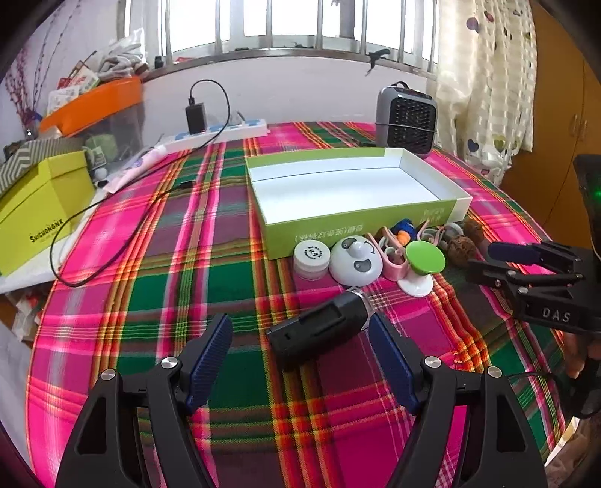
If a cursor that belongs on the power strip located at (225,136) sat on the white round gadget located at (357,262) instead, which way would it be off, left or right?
right

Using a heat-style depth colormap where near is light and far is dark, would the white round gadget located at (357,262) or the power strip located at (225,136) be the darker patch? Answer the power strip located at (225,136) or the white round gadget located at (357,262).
the power strip

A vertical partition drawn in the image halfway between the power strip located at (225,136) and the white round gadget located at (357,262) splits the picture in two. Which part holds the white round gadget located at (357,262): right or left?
right

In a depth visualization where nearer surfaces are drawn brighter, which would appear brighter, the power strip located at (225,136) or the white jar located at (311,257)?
the white jar

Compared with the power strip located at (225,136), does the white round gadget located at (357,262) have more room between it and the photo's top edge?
yes

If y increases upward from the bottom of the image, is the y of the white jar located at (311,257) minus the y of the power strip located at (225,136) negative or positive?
negative

